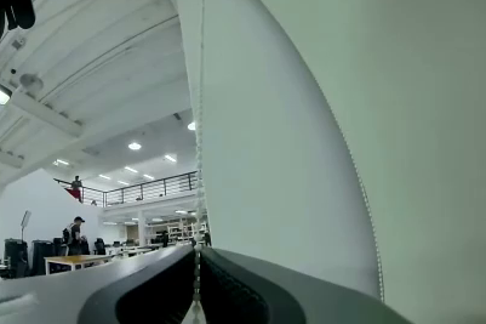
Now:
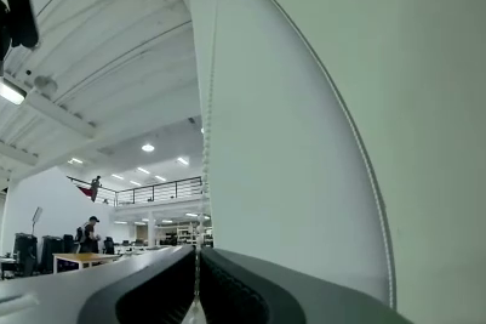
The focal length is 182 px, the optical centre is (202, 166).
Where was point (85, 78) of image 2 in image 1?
[70, 76]
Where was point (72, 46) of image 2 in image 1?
[57, 44]
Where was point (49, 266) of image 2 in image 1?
[40, 270]
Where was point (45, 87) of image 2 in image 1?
[30, 86]
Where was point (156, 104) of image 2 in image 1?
[143, 101]
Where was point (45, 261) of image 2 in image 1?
[36, 265]
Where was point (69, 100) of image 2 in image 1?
[55, 98]
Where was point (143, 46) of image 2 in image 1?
[129, 42]
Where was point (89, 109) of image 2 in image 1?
[74, 108]
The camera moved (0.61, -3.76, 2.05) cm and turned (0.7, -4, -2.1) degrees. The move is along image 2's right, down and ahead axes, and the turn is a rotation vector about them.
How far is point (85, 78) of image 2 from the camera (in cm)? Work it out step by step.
Same point in image 1: (70, 76)
Lens distortion: too large to triangulate
Estimated depth: about 147.1 cm
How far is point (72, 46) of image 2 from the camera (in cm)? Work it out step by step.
Same point in image 1: (57, 44)
Lens distortion: too large to triangulate
Estimated depth: about 114.5 cm
